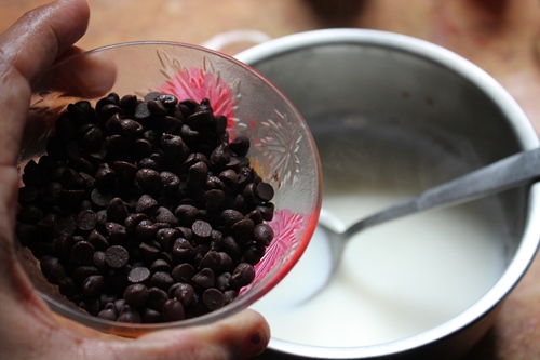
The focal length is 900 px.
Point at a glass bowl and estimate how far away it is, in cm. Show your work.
Location: (244, 118)
Endpoints: (58, 64), (313, 228)
Size in pixels = sqrt((313 - 58)^2 + (228 - 64)^2) = 303 px
Real size ≈ 11.7 cm
Distance from the camera = focal length * real size / size in pixels = 900 * 11.7 / 303 = 34.8 cm
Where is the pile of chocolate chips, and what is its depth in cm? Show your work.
Location: (145, 209)
Endpoints: (24, 181), (272, 237)
Size in pixels = sqrt((272 - 24)^2 + (237 - 181)^2) = 254 px
Real size ≈ 9.1 cm
Distance from the camera = focal length * real size / size in pixels = 900 * 9.1 / 254 = 32.2 cm
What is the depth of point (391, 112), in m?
0.45
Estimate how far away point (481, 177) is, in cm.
38.2
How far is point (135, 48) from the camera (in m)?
0.35
